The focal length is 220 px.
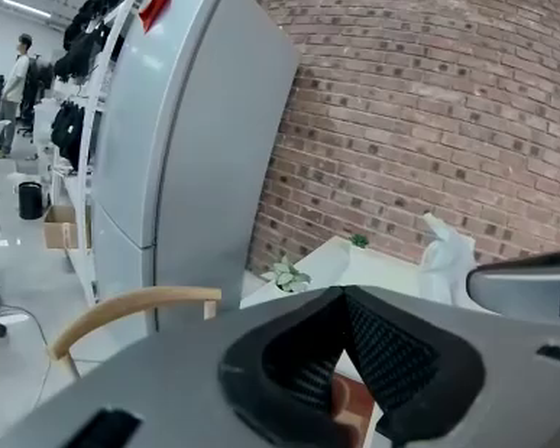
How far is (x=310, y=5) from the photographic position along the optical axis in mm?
817

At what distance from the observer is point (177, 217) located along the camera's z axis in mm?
717

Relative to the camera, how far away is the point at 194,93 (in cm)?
56.2

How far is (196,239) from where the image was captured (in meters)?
0.827

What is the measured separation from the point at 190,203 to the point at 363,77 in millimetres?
859

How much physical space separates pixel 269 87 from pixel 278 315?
0.906 m

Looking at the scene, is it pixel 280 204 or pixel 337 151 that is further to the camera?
pixel 280 204

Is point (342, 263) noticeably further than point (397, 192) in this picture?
No

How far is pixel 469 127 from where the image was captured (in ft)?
1.889

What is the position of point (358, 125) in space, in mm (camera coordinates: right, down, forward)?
(320, -419, 817)

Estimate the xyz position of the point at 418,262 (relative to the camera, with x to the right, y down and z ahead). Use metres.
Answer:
(0.556, 0.180, 0.788)

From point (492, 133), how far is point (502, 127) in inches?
2.05

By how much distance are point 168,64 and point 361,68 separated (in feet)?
2.500

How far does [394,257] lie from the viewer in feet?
2.754

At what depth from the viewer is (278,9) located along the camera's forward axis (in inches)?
36.38

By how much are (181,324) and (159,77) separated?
2.922 feet

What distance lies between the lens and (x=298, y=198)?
3.387ft

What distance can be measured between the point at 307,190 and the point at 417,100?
62.9cm

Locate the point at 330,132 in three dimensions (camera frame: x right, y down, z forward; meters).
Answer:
(0.213, -0.406, 0.891)

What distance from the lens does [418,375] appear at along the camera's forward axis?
54 mm

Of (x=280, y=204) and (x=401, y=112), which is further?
(x=280, y=204)
